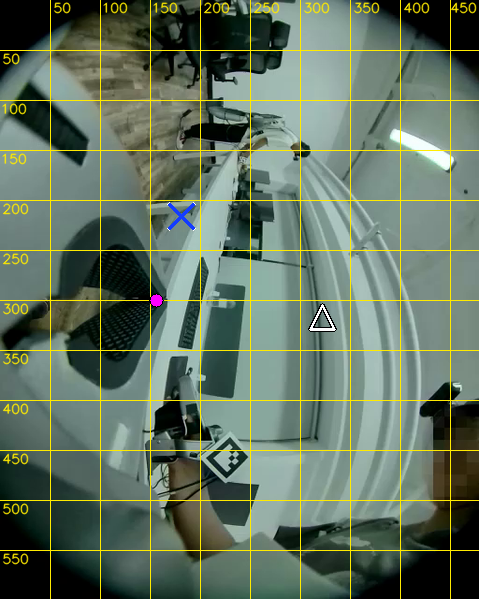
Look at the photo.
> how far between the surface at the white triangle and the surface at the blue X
196.6 centimetres
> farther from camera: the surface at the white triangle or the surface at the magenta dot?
the surface at the white triangle
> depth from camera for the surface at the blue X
153.9 centimetres
